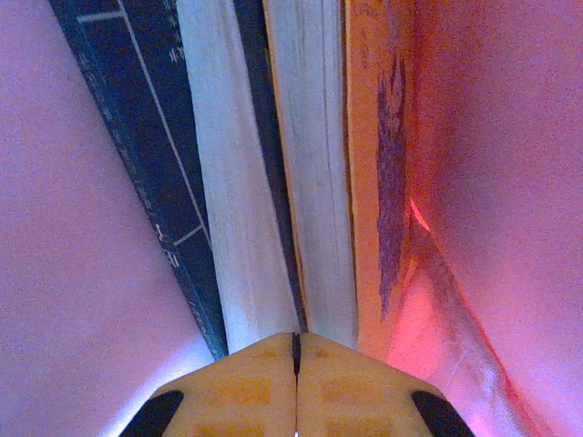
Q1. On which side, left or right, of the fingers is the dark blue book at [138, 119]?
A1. left

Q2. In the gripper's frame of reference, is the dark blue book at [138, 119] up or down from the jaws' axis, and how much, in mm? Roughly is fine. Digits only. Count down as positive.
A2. -58

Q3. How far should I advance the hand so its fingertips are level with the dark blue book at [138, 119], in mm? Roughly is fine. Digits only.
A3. 9

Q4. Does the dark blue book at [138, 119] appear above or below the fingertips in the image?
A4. above

